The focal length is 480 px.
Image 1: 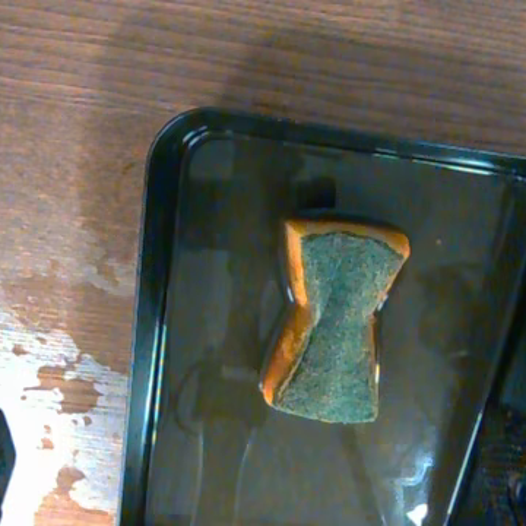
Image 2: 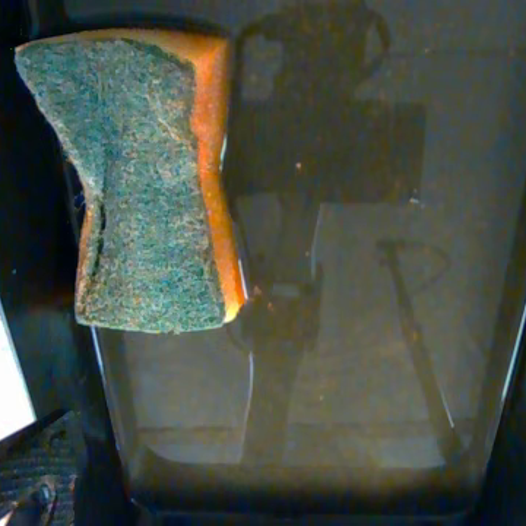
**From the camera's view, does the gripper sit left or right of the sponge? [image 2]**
right

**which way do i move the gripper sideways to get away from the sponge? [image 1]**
left

